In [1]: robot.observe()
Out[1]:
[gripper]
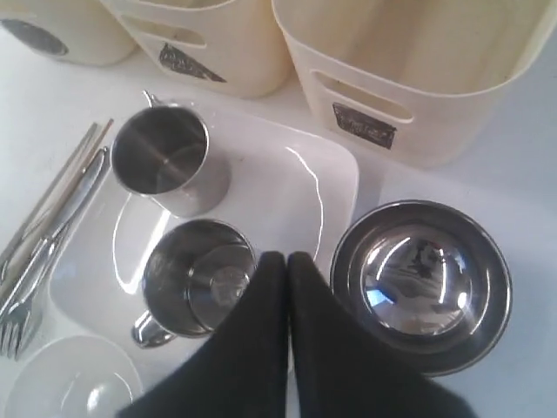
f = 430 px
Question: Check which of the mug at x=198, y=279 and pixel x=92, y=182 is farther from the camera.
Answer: Pixel x=92, y=182

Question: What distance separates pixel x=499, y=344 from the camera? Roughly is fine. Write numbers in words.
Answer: Thirty-two centimetres

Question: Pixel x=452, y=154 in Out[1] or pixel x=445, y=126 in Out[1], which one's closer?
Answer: Pixel x=445, y=126 in Out[1]

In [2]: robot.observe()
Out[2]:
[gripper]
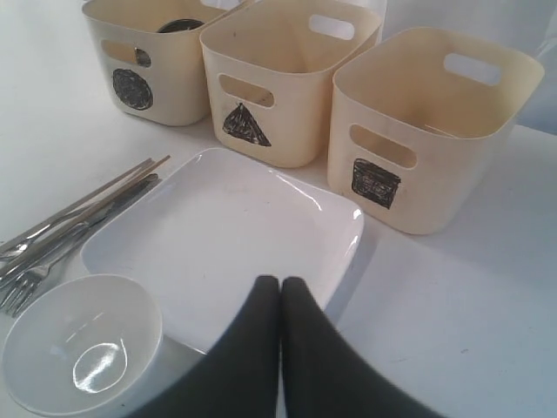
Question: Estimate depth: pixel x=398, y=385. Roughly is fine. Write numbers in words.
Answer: Thirty-four centimetres

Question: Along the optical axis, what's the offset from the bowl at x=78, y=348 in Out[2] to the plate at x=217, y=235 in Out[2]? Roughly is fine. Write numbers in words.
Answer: Twelve centimetres

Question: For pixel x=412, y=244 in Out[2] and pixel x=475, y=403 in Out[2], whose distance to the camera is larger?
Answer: Pixel x=412, y=244 in Out[2]

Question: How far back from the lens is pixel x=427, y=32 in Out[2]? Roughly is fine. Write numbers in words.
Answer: Fifty-four centimetres

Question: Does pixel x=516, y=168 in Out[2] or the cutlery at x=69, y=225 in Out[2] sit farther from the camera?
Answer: Pixel x=516, y=168 in Out[2]

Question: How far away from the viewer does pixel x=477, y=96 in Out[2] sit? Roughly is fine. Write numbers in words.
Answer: Fifty-five centimetres

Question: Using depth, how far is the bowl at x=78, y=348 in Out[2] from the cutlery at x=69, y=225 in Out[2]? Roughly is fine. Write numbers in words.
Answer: Sixteen centimetres

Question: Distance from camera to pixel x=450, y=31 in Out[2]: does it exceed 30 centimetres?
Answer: Yes

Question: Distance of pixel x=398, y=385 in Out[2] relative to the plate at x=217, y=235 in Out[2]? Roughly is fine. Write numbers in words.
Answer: Twenty-three centimetres

